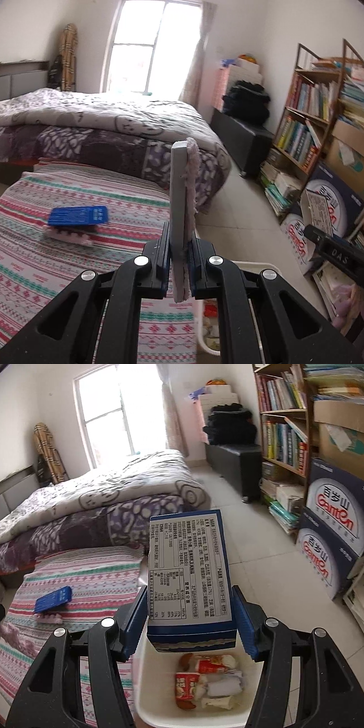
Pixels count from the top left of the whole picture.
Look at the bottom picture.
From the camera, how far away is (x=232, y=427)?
4.312 feet

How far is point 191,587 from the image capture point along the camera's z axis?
0.11 meters

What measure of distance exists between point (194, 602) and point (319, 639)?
0.249 feet

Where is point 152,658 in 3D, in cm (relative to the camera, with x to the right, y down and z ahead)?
(-6.3, 22.4, 28.9)

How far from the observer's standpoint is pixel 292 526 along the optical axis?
73.2cm

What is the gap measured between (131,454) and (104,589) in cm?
248.6

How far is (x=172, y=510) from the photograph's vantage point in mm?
584

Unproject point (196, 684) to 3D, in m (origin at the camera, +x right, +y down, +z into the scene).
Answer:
(0.034, 0.386, 0.365)

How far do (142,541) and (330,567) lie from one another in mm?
733

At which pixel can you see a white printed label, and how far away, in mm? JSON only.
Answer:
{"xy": [188, 566], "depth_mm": 115}

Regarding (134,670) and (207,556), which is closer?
(207,556)

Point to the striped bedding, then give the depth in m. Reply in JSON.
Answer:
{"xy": [93, 571], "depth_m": 0.474}

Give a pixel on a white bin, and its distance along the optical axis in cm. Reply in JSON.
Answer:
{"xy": [142, 672], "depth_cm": 24.0}

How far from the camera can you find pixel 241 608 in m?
0.09

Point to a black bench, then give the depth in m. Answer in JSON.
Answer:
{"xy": [233, 459], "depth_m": 1.102}

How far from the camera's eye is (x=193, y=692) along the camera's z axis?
0.35m

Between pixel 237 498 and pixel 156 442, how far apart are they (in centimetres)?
169.1

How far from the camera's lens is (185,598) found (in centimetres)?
10.6

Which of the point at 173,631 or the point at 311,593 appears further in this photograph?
the point at 311,593

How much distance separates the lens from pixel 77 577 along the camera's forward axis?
46.1 centimetres

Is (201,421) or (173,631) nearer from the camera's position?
(173,631)
